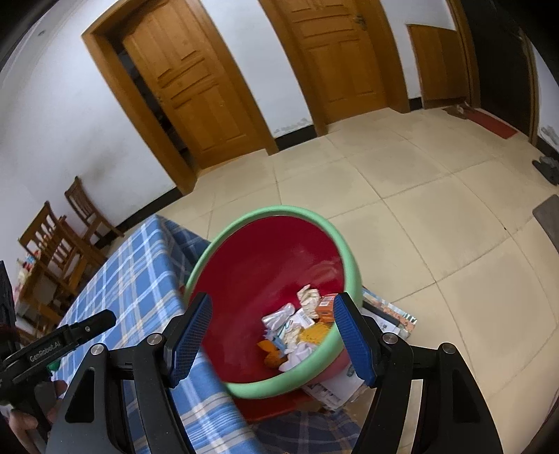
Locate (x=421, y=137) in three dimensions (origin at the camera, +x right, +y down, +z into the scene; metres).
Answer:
(1.063, -0.731, 1.165)

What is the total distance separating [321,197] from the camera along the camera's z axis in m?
1.13

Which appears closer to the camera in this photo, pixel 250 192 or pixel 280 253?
pixel 280 253

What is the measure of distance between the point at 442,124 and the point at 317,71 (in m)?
1.16

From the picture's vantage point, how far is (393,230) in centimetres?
81.4

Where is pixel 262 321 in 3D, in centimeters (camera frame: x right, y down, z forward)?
(-2.6, 17.5, 43.2)

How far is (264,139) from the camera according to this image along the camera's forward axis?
65.32 inches

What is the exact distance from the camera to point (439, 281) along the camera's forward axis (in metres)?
0.59

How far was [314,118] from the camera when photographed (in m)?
1.56

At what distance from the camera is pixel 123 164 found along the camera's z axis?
1580 millimetres

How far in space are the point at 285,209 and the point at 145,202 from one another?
84.28 inches

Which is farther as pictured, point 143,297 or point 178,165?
point 178,165

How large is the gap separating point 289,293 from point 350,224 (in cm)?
61.0

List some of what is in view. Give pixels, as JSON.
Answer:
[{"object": "red mat", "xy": [496, 124]}]

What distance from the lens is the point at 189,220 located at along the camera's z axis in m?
1.57

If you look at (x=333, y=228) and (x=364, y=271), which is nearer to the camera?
(x=333, y=228)

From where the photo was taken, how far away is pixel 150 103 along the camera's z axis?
1.66m

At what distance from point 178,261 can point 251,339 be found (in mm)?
230
